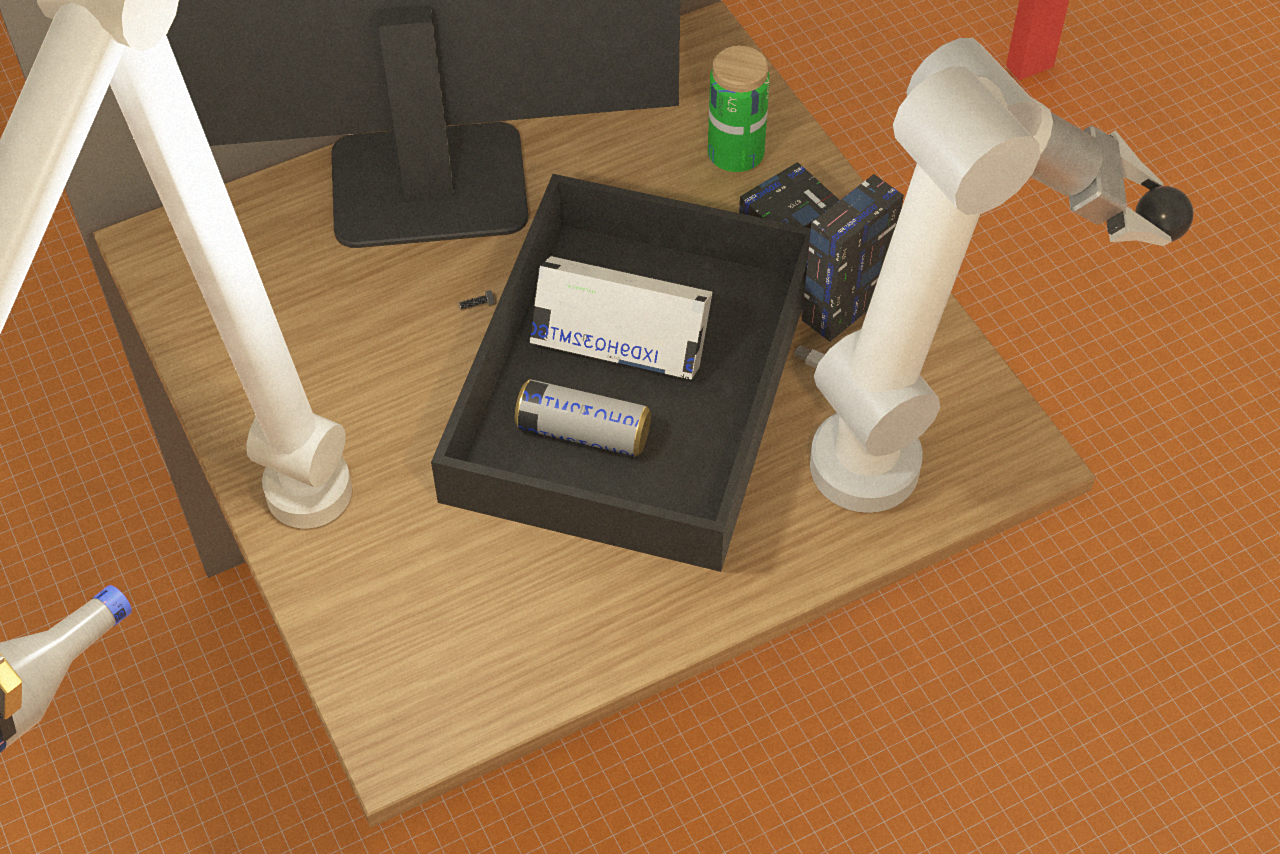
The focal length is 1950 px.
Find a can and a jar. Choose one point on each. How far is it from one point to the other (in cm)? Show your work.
Can: pixel (582, 417), depth ≈ 199.8 cm
Jar: pixel (738, 108), depth ≈ 216.7 cm
Difference across the image ≈ 38.3 cm
Depth difference = 216.7 - 199.8 = 16.9 cm
Total distance = sqrt(difference across the image^2 + depth difference^2) = sqrt(38.3^2 + 16.9^2) = 41.9 cm
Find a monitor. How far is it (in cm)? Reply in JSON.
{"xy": [420, 93], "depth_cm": 208.5}
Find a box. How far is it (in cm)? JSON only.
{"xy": [788, 198], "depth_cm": 219.6}
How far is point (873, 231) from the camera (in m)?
2.021
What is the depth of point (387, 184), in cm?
223.8
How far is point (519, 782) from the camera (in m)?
2.680
